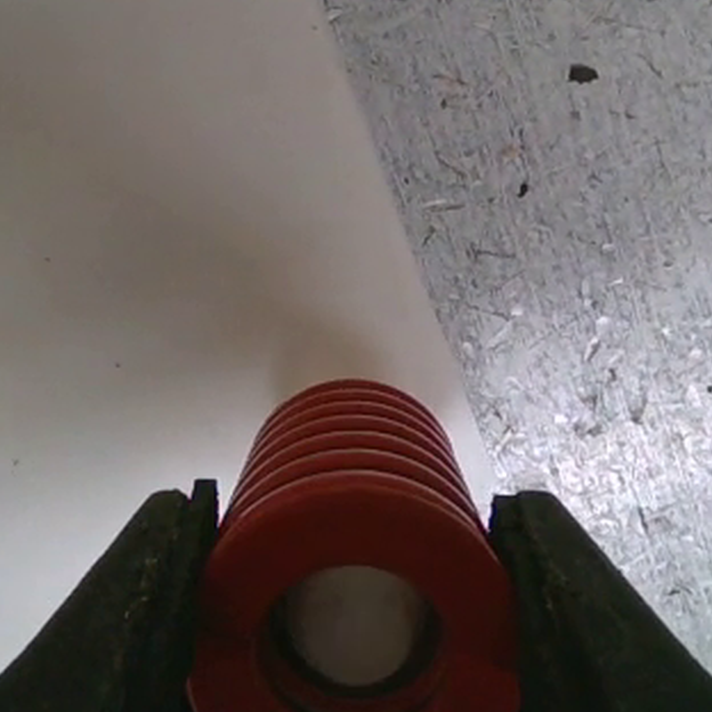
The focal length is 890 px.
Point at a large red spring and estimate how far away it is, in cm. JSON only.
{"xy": [354, 644], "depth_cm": 9.2}
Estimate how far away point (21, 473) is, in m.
0.149
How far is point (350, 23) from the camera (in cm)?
15.0
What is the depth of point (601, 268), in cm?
15.5
